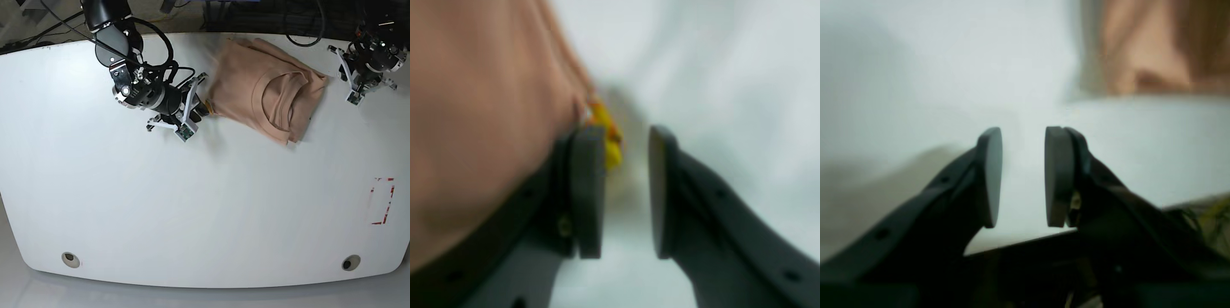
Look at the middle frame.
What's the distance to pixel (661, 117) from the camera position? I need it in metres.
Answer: 0.149 m.
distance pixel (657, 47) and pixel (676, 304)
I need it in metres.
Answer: 0.121 m.
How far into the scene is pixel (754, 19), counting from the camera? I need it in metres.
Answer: 0.146 m.
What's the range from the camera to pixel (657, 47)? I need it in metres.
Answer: 0.150 m.
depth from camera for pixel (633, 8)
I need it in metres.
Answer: 0.150 m.
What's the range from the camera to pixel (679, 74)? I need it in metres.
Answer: 0.149 m.
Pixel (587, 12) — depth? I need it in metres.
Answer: 0.152 m.
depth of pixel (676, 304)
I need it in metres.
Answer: 0.144 m.
